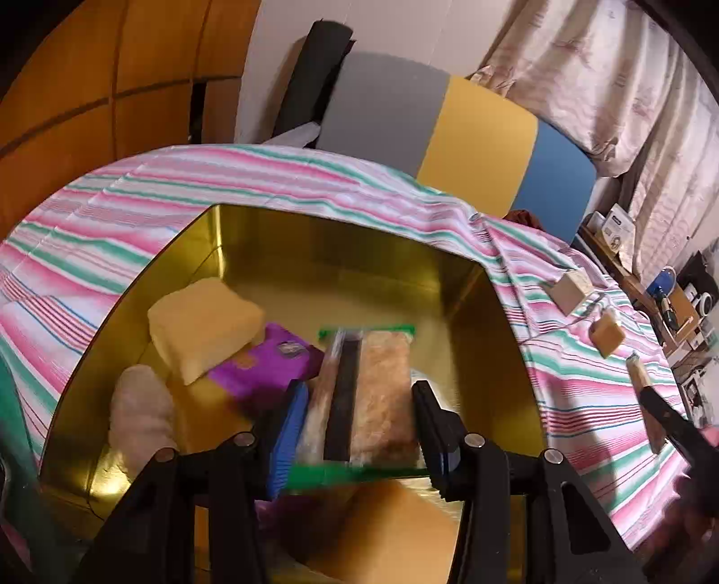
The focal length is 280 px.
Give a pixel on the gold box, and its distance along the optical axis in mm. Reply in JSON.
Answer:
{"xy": [342, 243], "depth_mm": 257}

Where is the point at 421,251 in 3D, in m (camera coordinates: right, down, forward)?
(0.062, -0.060, 0.257)

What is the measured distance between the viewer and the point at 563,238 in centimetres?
91.8

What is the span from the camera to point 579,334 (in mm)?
305

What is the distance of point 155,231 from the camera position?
0.807 ft

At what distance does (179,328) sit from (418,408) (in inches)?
5.67

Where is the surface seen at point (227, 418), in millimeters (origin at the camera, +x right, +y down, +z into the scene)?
(-83, 66, 153)

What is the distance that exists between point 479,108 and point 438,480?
42.90 inches

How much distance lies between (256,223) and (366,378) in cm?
19.8

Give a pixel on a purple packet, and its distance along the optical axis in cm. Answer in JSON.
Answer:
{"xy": [265, 364], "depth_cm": 16.0}

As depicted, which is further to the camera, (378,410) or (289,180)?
(289,180)

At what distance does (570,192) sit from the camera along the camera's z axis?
804 millimetres

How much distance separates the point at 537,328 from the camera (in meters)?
0.303

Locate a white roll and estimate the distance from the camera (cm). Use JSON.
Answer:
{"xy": [139, 413], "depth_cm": 10.3}

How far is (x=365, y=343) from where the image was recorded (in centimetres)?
13.4

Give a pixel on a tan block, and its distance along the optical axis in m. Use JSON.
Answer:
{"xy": [386, 525], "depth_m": 0.094}

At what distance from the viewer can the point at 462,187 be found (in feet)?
2.868

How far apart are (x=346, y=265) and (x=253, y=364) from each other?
14.8 cm

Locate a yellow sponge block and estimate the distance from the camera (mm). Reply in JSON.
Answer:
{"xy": [206, 328], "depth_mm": 152}

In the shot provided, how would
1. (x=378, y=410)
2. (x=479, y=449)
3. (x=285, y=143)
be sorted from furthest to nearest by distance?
(x=285, y=143) > (x=378, y=410) > (x=479, y=449)

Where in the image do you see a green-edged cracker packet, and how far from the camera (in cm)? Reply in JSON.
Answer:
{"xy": [369, 395], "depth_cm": 10.8}

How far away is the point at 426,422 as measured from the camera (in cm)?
9.0

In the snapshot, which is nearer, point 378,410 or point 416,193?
point 378,410
